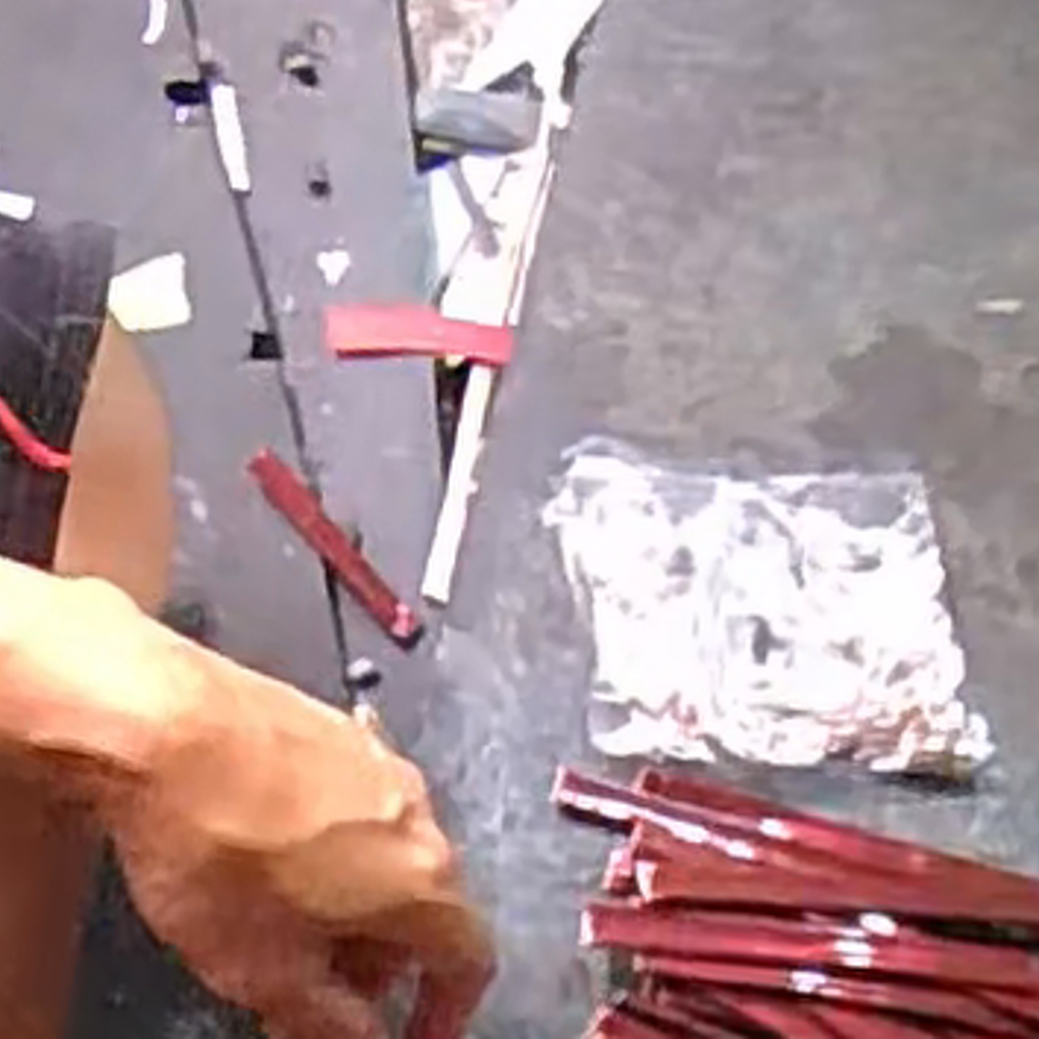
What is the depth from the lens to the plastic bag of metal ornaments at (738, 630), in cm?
67.0
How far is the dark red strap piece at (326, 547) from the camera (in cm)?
67.6
